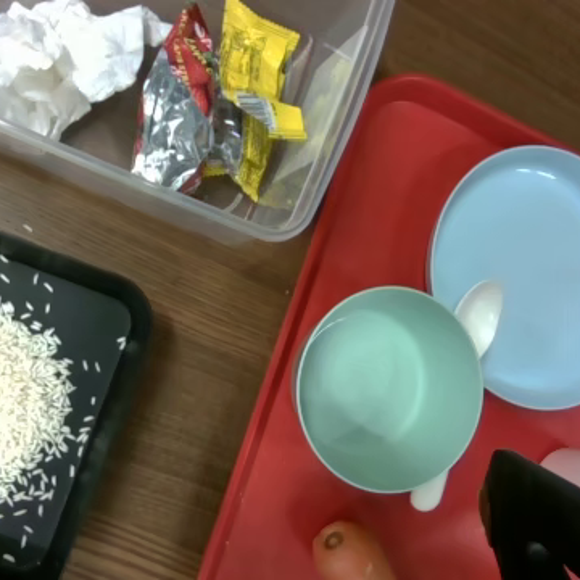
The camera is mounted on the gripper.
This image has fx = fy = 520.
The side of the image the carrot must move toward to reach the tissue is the left.
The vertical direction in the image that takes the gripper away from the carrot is up.
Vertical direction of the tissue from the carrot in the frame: up
